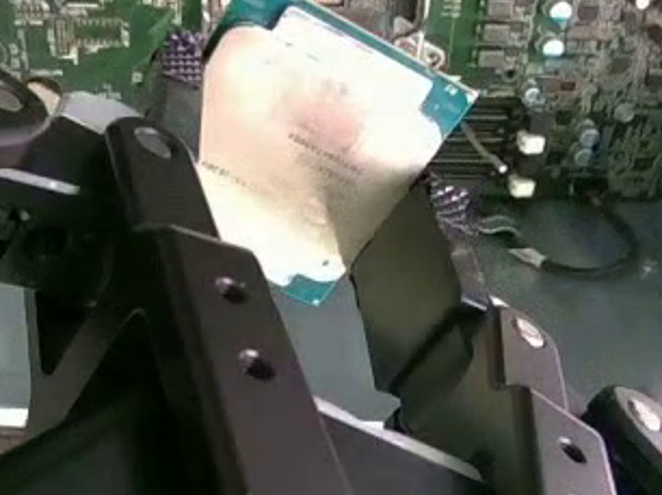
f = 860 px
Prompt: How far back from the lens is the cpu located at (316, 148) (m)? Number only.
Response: 0.146

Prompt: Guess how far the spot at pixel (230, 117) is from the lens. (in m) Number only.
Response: 0.141

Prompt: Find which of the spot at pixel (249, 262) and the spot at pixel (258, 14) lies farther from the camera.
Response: spot at pixel (258, 14)

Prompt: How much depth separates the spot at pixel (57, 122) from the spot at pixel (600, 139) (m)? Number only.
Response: 0.262

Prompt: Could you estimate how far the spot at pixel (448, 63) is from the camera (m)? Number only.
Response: 0.349

